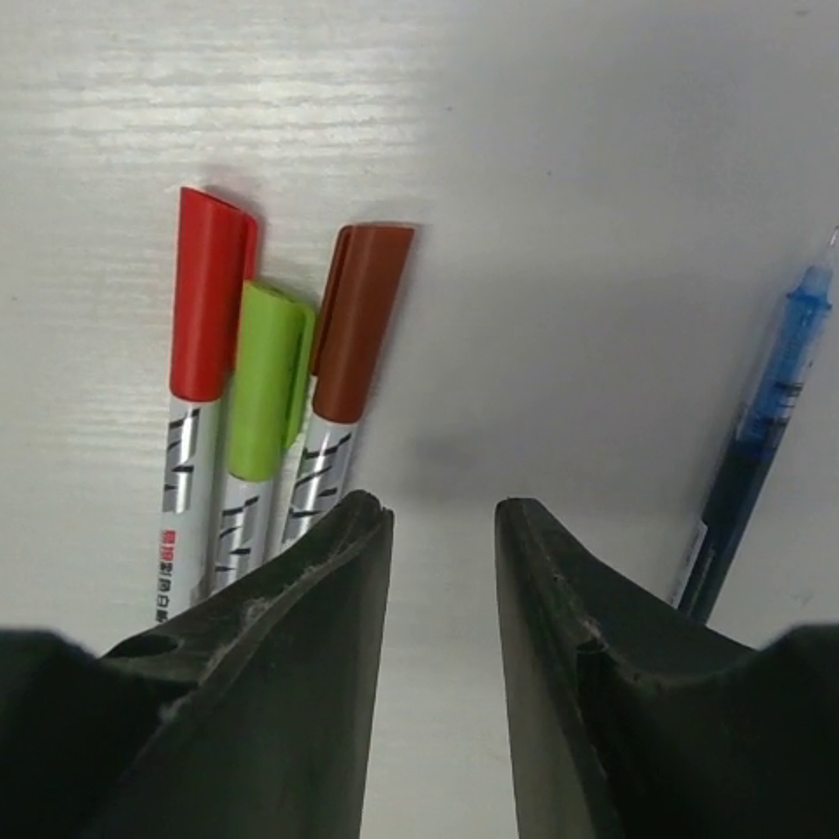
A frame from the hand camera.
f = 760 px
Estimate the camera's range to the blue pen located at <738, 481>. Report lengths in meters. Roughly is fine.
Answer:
0.16 m.
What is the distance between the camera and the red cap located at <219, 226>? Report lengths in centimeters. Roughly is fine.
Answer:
14 cm.
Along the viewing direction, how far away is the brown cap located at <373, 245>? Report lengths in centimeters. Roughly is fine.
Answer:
14 cm.
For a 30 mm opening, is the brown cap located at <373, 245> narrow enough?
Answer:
Yes.
